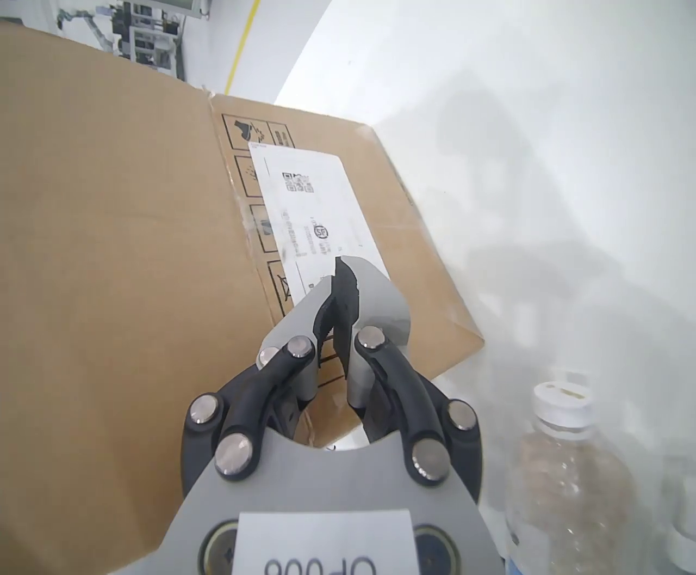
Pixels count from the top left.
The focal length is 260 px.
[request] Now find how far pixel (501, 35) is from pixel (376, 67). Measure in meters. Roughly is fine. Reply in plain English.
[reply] 0.12 m
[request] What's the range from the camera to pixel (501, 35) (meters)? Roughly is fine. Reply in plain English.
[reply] About 0.15 m from the camera.
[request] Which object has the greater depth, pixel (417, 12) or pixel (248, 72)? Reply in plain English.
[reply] Farther: pixel (248, 72)
